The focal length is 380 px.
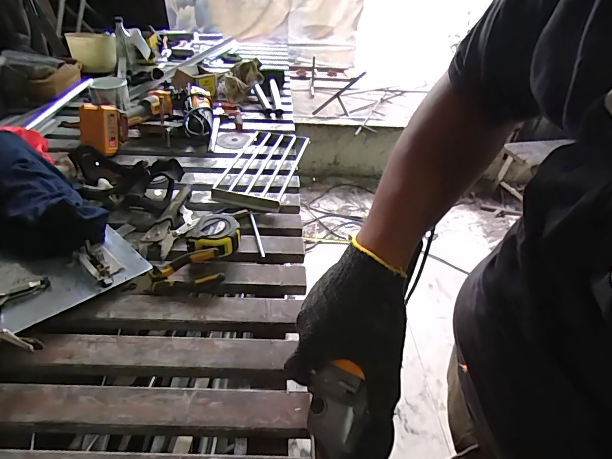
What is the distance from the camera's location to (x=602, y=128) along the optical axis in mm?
235

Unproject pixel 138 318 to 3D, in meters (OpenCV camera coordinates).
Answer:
(-0.250, 0.132, 0.542)

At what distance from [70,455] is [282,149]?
0.767 m

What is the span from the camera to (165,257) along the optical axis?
641mm

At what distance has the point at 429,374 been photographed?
58.71 inches

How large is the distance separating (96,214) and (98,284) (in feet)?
0.414

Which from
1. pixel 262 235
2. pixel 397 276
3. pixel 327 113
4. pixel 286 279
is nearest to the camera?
pixel 397 276

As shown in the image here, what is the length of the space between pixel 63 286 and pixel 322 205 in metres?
1.824

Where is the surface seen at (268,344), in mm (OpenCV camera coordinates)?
(-54, 161, 528)

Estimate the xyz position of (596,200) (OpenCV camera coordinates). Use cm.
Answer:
(19.1, -1.9, 26.6)

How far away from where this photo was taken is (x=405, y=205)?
38.9 centimetres

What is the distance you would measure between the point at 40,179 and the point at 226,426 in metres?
0.555

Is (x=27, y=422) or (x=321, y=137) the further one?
(x=321, y=137)

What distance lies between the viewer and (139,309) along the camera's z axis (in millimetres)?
552

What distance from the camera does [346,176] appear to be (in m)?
2.572

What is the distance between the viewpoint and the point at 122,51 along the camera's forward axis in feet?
4.446

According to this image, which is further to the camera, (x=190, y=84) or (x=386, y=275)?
(x=190, y=84)

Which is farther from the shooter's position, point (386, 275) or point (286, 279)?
point (286, 279)

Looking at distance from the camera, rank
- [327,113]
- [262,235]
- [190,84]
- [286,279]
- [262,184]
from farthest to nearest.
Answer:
[327,113], [190,84], [262,184], [262,235], [286,279]

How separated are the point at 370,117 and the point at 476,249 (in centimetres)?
99.4

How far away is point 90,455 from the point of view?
0.396m

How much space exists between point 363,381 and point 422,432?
1.142 m

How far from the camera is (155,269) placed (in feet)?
1.945
